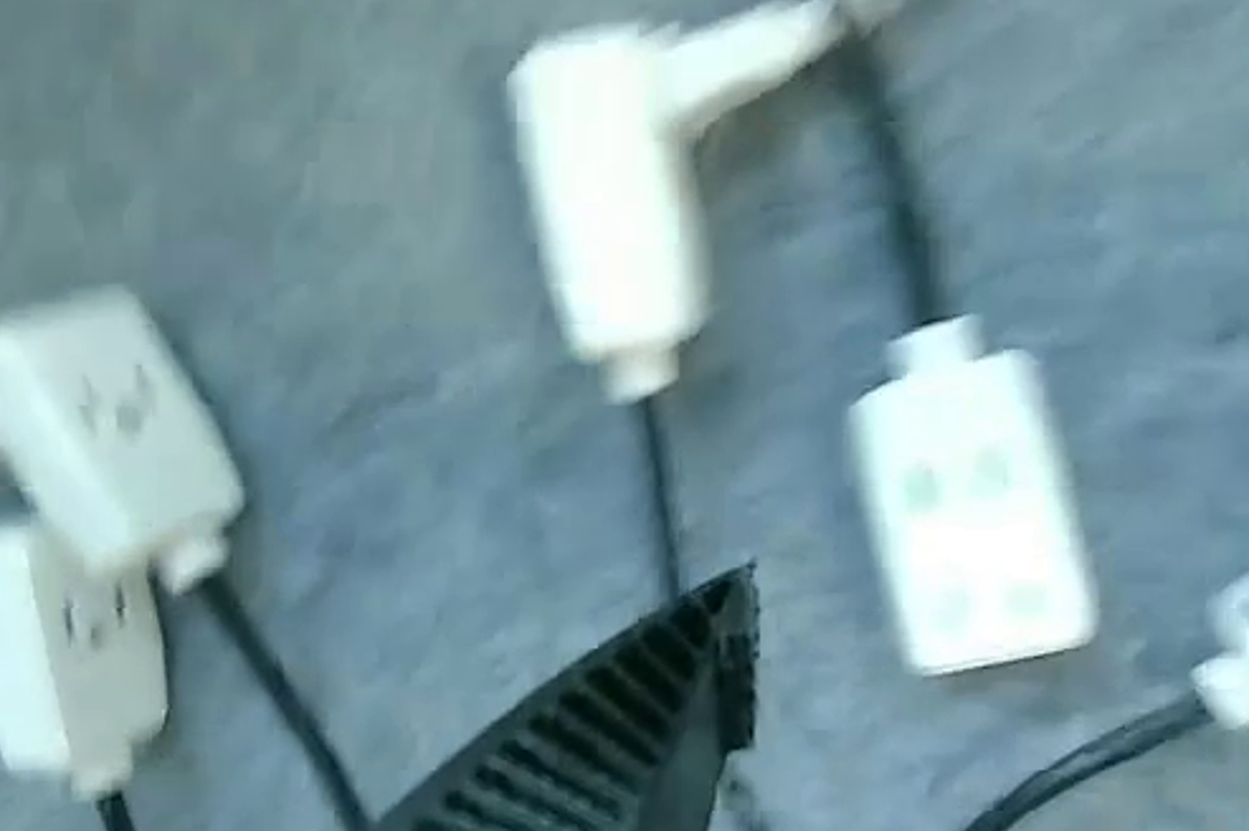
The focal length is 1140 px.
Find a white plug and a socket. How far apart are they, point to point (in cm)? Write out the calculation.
White plug: at (614, 168), depth: about 19.5 cm
Socket: at (971, 500), depth: about 19.5 cm
Offset across the image: about 8.3 cm
Depth offset = 19.5 - 19.5 = 0.0 cm
Straight-line distance = sqrt(offset across the image^2 + depth offset^2) = sqrt(8.3^2 + 0.0^2) = 8.3 cm
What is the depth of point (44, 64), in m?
0.259
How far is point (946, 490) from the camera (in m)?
0.196
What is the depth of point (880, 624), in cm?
21.8
